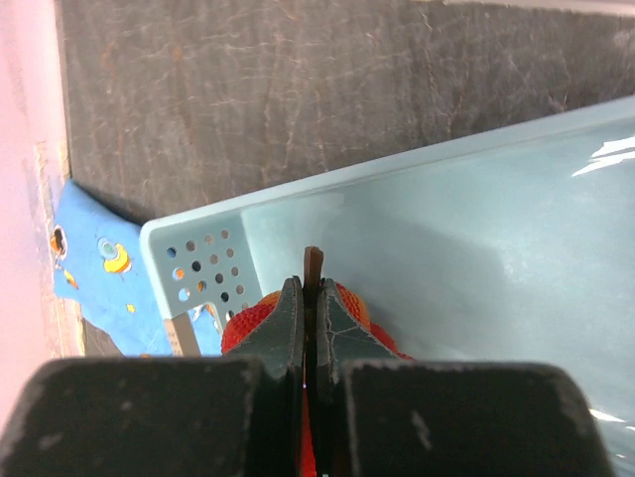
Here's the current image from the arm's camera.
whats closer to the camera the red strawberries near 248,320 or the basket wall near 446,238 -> the red strawberries
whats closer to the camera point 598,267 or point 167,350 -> point 598,267
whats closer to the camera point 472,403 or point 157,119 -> point 472,403
